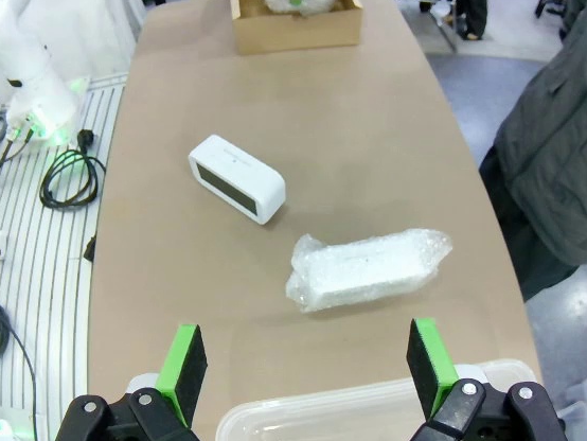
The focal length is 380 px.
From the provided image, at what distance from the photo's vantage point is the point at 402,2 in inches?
91.93

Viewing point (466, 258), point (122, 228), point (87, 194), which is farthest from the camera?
point (87, 194)

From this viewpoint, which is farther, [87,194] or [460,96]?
[460,96]

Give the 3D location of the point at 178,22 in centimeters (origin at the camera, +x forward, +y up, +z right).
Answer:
(78.2, 45.3, -26.5)

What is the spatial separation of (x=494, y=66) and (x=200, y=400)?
2.417 meters

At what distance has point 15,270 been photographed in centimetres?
64.5

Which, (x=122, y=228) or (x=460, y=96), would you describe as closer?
(x=122, y=228)

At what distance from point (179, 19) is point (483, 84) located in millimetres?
1824

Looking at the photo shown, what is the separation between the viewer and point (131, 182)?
0.573 m

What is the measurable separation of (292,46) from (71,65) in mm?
1661

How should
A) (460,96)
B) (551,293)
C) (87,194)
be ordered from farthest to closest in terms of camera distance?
(460,96), (551,293), (87,194)

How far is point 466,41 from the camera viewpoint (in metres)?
2.142

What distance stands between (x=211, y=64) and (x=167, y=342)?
0.518 metres

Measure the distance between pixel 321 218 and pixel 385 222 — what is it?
0.293 feet

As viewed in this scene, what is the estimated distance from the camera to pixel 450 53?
2.069 m

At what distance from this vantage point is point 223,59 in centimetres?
70.5

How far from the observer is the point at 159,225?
1.757ft

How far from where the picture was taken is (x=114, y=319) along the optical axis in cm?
47.0

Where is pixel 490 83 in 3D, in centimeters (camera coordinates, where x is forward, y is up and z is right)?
(196.2, 80.5, 114.5)

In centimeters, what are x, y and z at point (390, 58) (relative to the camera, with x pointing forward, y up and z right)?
(70.0, 31.8, 18.9)

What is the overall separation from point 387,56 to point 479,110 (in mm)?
1432

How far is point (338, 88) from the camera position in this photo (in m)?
0.657

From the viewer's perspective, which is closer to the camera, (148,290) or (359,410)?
(359,410)
